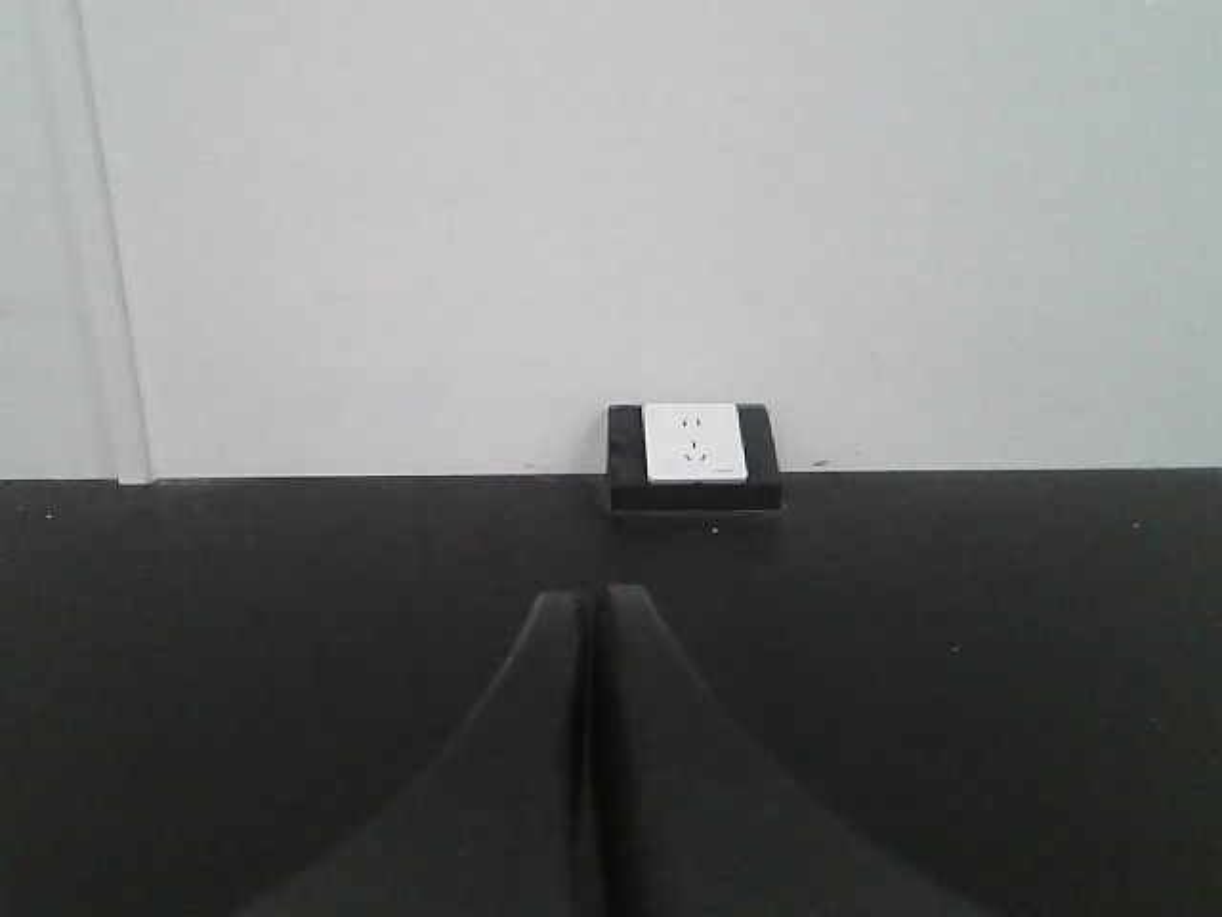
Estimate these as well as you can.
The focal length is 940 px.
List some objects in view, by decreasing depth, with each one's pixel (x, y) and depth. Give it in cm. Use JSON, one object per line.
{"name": "white power outlet", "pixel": [684, 442], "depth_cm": 82.1}
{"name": "black outlet box", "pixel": [629, 488], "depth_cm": 79.4}

